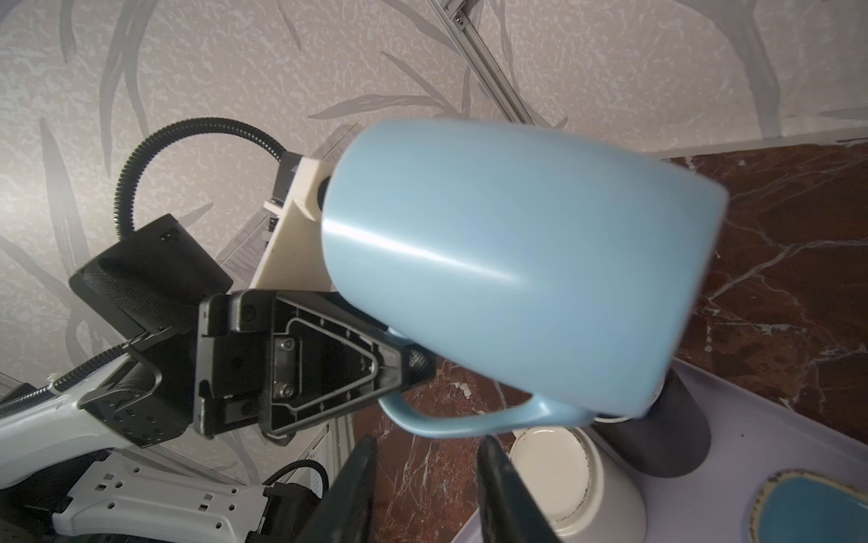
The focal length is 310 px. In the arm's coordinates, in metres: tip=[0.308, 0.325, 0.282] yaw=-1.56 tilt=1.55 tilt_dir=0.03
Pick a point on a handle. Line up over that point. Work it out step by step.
Handle: pixel (469, 421)
Going straight down, the gripper lands: below the image
Offset right in the image ≈ 0.005 m
Offset up in the image ≈ 0.018 m
Image right, in the arm's axes = (cos(yaw), sin(yaw)) = (cos(-1.56), sin(-1.56)) = (0.011, -1.000)
Image up, in the arm's axes = (-sin(yaw), cos(yaw)) = (1.000, 0.011)
Move = offset right × image right + offset up × image up = 0.005 × (0.011, -1.000) + 0.018 × (1.000, 0.011) = (0.018, -0.005) m
Target = tip + move = (0.308, 0.325) + (0.018, -0.005) = (0.326, 0.320) m
Length of the move = √(0.018² + (-0.005)²) = 0.019 m
Lined up before the move (within 0.02 m)? 0.019 < 0.02, so yes
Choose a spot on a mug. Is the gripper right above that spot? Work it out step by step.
Mug: pixel (516, 263)
Going straight down, the gripper lands: below the image
Offset right in the image ≈ 0.055 m
Offset up in the image ≈ 0.005 m
Image right, in the arm's axes = (cos(yaw), sin(yaw)) = (cos(-1.56), sin(-1.56)) = (0.011, -1.000)
Image up, in the arm's axes = (-sin(yaw), cos(yaw)) = (1.000, 0.011)
Move = offset right × image right + offset up × image up = 0.055 × (0.011, -1.000) + 0.005 × (1.000, 0.011) = (0.006, -0.055) m
Target = tip + move = (0.308, 0.325) + (0.006, -0.055) = (0.314, 0.270) m
Length of the move = √(0.006² + (-0.055)²) = 0.055 m
Lined up (within 0.02 m)? 0.055 ≥ 0.02, so no
